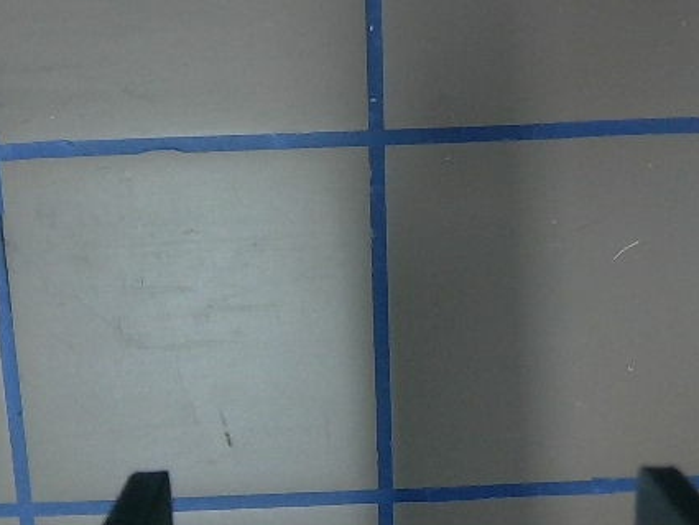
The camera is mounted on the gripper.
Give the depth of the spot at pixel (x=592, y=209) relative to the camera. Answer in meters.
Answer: about 0.484 m
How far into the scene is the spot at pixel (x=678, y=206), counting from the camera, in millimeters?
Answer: about 485 mm
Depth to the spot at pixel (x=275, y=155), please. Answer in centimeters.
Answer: about 47.3 cm
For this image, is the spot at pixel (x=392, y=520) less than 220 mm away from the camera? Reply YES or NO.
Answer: NO
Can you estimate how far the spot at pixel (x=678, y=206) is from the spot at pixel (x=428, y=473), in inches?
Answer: about 9.4 in
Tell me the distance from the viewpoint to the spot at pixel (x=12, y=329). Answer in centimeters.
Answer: about 49.4 cm
